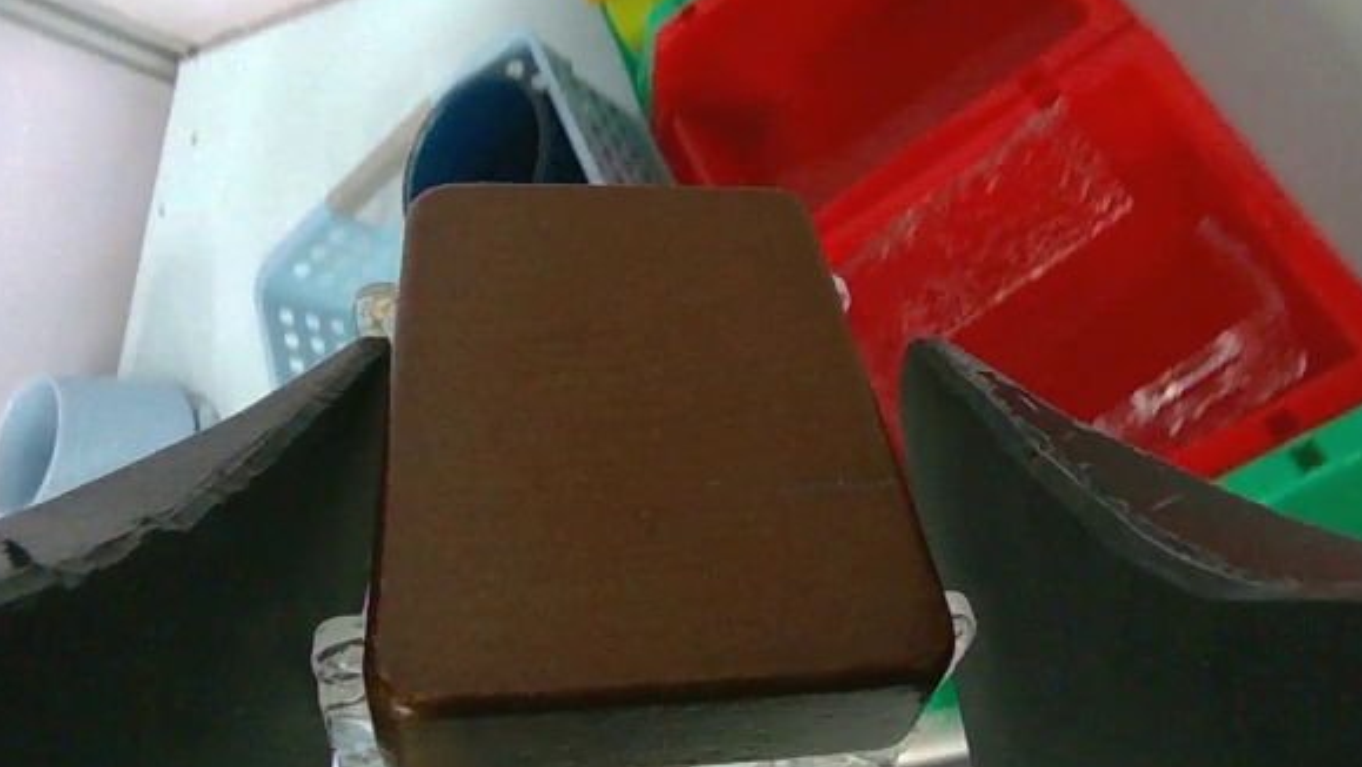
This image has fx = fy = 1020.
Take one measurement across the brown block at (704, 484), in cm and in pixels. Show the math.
Physical span ≈ 5.5 cm
Endpoints: (384, 484), (904, 484)
Span in pixels = 904 - 384 = 520 px
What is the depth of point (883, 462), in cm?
11.0
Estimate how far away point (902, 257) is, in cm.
32.2
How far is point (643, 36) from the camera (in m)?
0.432
